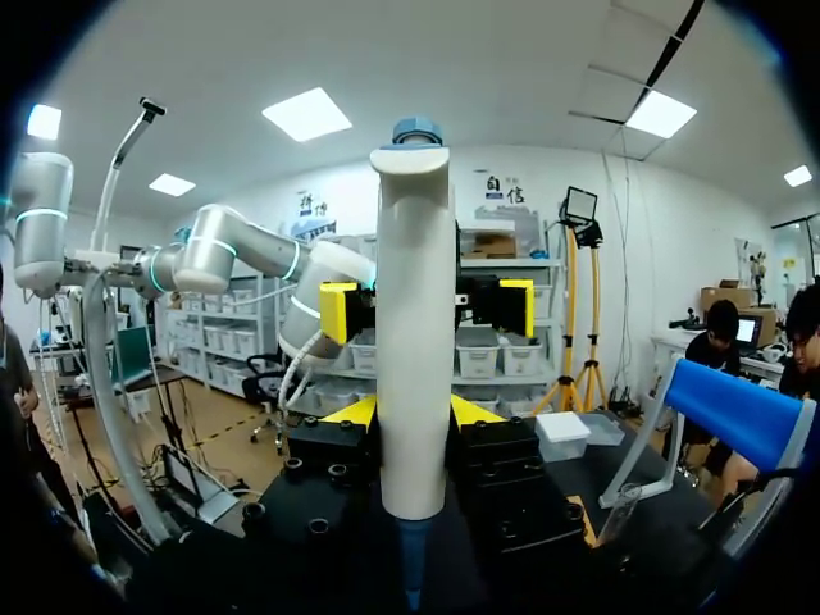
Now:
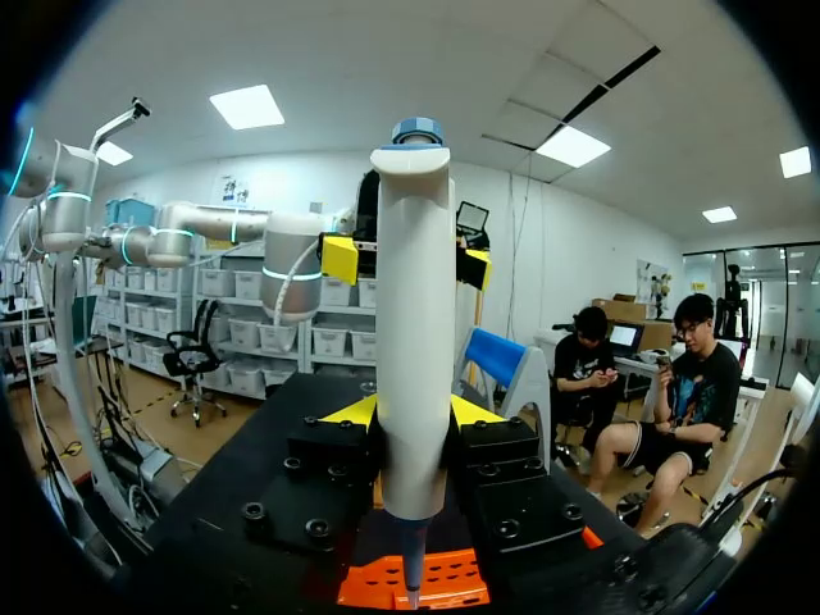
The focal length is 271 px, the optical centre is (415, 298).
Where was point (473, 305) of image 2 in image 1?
[590, 307]
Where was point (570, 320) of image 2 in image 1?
[687, 316]
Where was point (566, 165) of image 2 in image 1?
[658, 137]
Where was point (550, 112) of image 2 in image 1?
[632, 75]
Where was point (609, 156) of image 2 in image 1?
[696, 122]
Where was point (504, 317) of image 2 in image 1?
[620, 317]
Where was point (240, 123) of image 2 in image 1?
[303, 134]
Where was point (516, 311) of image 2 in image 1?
[631, 310]
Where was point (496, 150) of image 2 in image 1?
[585, 128]
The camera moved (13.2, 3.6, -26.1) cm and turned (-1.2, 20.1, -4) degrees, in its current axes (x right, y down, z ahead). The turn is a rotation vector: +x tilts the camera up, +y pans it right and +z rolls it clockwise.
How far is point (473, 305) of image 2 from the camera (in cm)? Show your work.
Same point in image 1: (590, 307)
Lens distortion: too large to triangulate
Depth by eye ≈ 272.9 cm
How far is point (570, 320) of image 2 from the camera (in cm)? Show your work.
Same point in image 1: (687, 316)
Lens distortion: too large to triangulate
Depth by eye ≈ 297.6 cm
